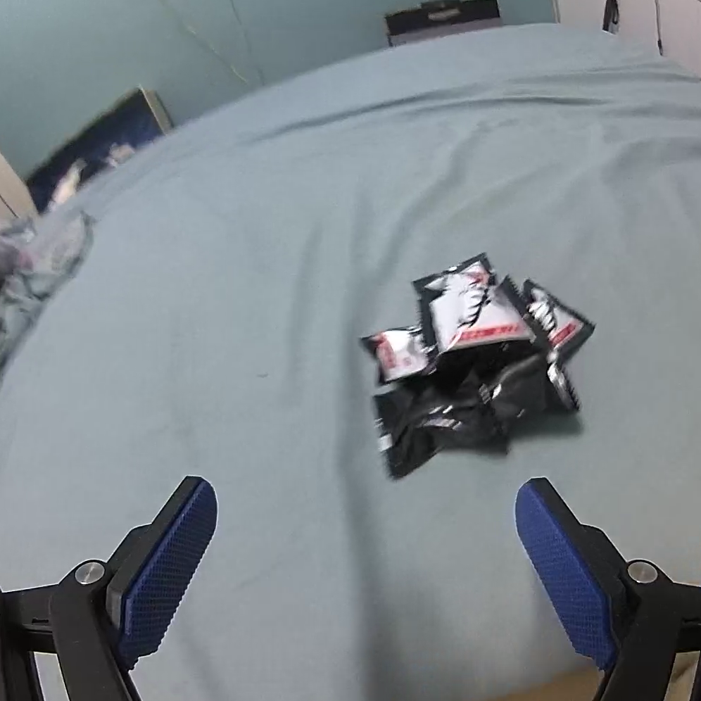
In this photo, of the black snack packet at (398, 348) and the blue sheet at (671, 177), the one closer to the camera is the black snack packet.
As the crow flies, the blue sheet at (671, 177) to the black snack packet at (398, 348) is 32.5 centimetres.
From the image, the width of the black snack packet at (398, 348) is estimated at 2.9 centimetres.
